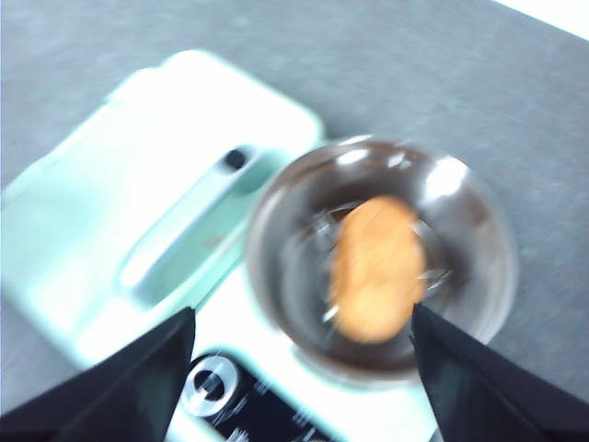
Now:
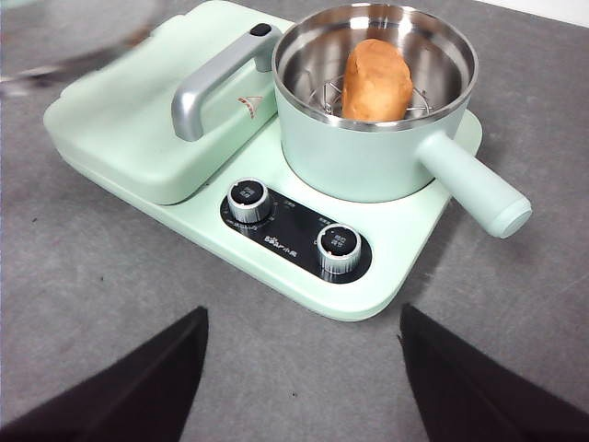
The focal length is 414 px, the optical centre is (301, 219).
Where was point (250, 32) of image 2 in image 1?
[221, 162]
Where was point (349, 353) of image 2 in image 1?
out of view
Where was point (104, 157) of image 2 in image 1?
[43, 320]
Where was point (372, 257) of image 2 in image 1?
out of view
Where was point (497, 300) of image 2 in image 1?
out of view
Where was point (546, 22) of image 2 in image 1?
out of view
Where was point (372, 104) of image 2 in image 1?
[367, 320]
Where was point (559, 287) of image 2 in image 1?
out of view
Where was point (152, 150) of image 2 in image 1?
[98, 319]
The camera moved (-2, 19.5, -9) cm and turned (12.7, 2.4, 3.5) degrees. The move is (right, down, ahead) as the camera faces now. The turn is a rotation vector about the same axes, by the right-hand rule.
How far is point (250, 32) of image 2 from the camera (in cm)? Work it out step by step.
Same point in image 1: (221, 162)
Lens distortion: small
Without the rotation = (221, 162) rotated by (-12.7, -2.4, -3.5) degrees = (203, 260)
Parallax in y = 260 - 32 = 228 px
Pixels from centre = 260 - 219 = 41 px
Depth = (focal length * move down - pixels from centre * move ahead) / parallax = (414 * 19.5 - 41 * (-9)) / 228 = (8073 - (-369)) / 228 = 8442 / 228 = 37.0 cm
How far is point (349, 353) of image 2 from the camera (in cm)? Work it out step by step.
Same point in image 1: out of view, so can't triangulate
Estimated depth ≈ 33.0 cm
